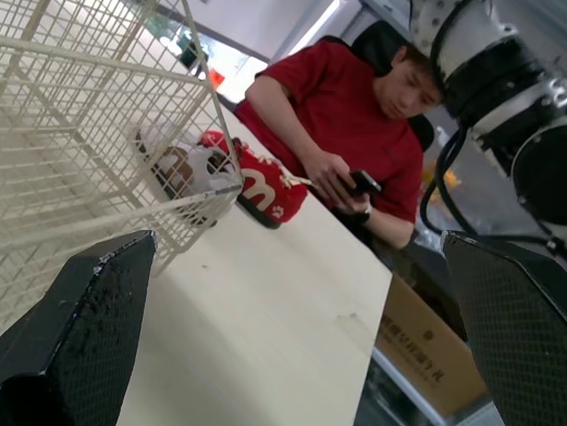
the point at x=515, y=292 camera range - 8 centimeters
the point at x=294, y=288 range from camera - 47 centimeters
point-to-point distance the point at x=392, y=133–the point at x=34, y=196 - 107 centimeters
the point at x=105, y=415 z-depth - 7 centimeters
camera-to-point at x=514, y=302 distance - 8 centimeters
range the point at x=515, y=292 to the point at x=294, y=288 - 40 centimeters
